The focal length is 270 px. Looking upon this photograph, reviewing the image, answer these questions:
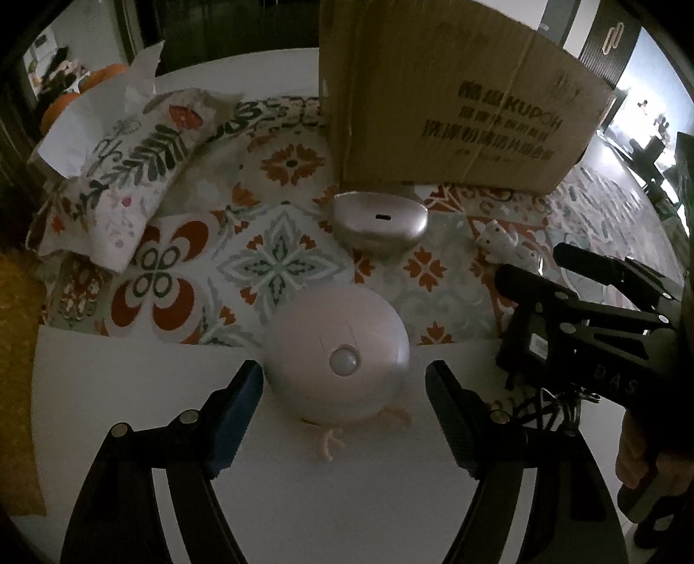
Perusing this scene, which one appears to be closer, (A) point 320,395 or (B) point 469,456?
(B) point 469,456

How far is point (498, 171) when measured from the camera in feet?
0.588

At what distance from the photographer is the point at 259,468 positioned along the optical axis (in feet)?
0.374

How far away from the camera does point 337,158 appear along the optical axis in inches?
6.90

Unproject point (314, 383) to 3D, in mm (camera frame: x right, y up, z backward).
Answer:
(-12, -35, -101)

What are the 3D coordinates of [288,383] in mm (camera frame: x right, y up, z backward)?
(-23, -36, -103)

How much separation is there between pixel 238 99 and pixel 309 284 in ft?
0.737

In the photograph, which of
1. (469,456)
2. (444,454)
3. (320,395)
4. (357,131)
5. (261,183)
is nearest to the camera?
(469,456)

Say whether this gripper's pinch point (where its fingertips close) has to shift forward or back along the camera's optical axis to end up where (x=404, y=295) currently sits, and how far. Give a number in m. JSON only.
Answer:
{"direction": "forward", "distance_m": 0.028}

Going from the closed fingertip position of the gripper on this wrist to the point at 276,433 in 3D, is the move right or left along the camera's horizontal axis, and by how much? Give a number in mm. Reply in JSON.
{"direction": "left", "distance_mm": 35}

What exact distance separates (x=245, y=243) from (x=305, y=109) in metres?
0.189

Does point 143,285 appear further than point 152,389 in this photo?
Yes

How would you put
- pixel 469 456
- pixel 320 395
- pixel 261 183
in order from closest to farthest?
pixel 469 456, pixel 320 395, pixel 261 183

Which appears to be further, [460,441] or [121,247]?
[121,247]

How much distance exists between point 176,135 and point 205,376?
19.1 centimetres

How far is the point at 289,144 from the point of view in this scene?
0.211 m

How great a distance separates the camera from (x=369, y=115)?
0.430 feet

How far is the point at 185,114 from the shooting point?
162mm

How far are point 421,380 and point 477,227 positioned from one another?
127 millimetres

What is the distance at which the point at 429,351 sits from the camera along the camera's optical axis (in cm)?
14.5

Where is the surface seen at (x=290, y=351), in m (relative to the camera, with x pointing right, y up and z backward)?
(-0.022, -0.023, -0.105)

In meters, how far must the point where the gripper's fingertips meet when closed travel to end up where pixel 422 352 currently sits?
0.047

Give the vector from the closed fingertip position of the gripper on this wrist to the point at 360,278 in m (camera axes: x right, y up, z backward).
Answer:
(0.010, 0.044, -0.030)

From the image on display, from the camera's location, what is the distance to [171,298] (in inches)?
5.79

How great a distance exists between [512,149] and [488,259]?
9.4 centimetres

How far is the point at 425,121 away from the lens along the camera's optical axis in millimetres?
136

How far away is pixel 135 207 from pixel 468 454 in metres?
0.225
